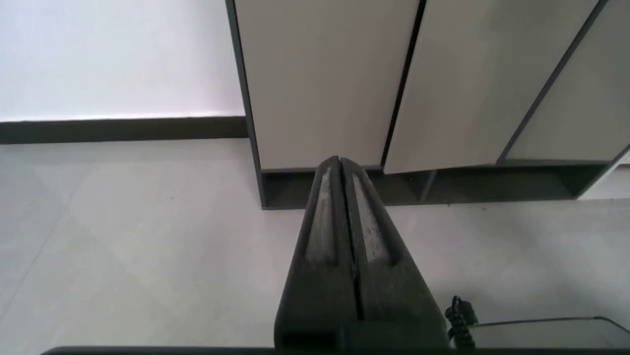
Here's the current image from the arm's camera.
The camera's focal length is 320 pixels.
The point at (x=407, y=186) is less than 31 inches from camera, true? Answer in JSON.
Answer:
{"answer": true}
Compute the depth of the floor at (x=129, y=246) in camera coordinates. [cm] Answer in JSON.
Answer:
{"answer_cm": 53.2}
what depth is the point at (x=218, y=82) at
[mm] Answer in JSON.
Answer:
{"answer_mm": 620}
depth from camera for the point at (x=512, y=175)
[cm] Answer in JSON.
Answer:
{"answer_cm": 65.0}
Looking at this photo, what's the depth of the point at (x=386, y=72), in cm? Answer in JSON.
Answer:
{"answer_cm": 39.5}
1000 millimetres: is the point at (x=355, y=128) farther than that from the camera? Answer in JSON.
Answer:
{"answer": false}
